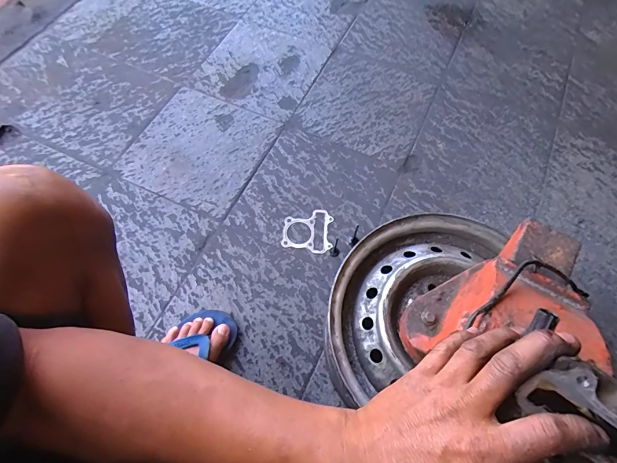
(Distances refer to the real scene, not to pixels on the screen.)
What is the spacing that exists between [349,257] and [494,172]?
46.2 cm

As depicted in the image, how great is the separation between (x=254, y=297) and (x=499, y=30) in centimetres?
99.6

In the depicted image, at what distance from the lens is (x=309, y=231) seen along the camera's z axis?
2.488 feet

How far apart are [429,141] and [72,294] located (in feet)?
2.556

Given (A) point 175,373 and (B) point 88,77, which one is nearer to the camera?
(A) point 175,373

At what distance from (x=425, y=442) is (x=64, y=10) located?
1.374 metres

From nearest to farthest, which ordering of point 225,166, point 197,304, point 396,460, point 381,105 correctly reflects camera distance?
point 396,460 < point 197,304 < point 225,166 < point 381,105

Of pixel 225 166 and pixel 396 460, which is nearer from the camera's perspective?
pixel 396 460

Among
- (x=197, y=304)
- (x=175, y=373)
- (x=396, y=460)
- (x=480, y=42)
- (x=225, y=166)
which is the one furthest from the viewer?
(x=480, y=42)

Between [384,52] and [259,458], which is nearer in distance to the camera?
[259,458]

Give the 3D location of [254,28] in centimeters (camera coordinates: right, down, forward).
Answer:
(-14.8, -56.2, 101.6)

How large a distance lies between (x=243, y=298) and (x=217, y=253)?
0.110m

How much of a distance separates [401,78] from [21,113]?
3.074 feet

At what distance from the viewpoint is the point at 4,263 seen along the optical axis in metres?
0.275

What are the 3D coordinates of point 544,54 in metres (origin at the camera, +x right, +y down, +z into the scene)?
(0.638, -0.480, 0.993)

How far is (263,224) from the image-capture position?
76.1 cm

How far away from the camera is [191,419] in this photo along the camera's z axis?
242 mm

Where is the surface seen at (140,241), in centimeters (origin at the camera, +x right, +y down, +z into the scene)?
(-34.0, 1.9, 74.6)

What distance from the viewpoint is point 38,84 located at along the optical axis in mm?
936

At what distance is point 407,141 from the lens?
861 mm

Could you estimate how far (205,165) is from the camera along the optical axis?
82.5 centimetres

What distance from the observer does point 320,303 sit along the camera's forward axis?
2.277ft

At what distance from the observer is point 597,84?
3.099ft
